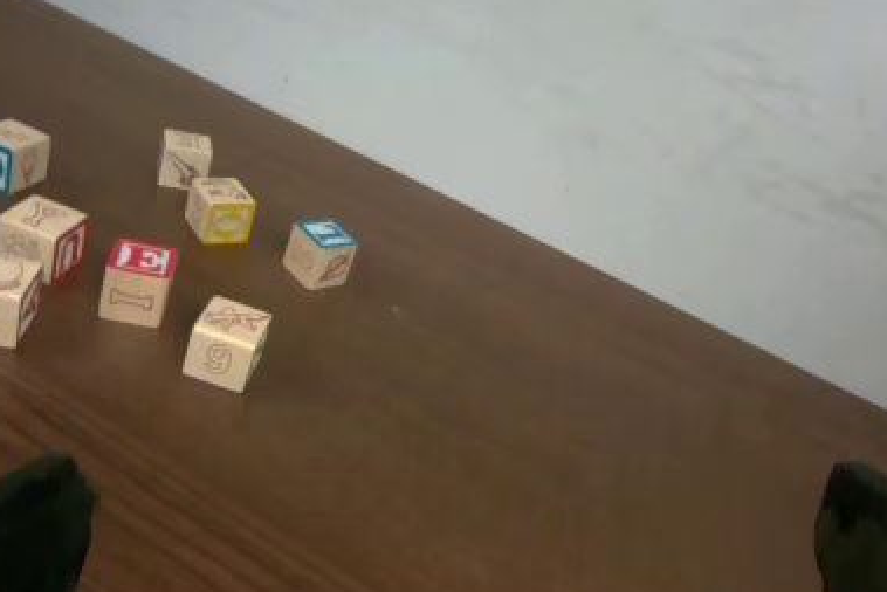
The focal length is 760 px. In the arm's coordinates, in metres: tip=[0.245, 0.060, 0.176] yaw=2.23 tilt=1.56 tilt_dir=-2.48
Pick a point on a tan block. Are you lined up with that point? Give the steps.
Tan block: at (230, 333)
Spot straight below the gripper: below the picture
Error right in the picture ≈ -0.055 m
Error up in the picture ≈ 0.227 m
Picture right, in the arm's axes = (cos(yaw), sin(yaw)) = (cos(2.23), sin(2.23)) = (-0.612, 0.790)
Picture up, in the arm's axes = (-sin(yaw), cos(yaw)) = (-0.790, -0.612)
Move = error right × picture right + error up × picture up = -0.055 × (-0.612, 0.790) + 0.227 × (-0.790, -0.612) = (-0.146, -0.182) m
New position = tip + move = (0.245, 0.060) + (-0.146, -0.182) = (0.099, -0.122) m
Length of the move = √((-0.146)² + (-0.182)²) = 0.233 m
Lined up (within 0.02 m)? 0.233 ≥ 0.02, so no
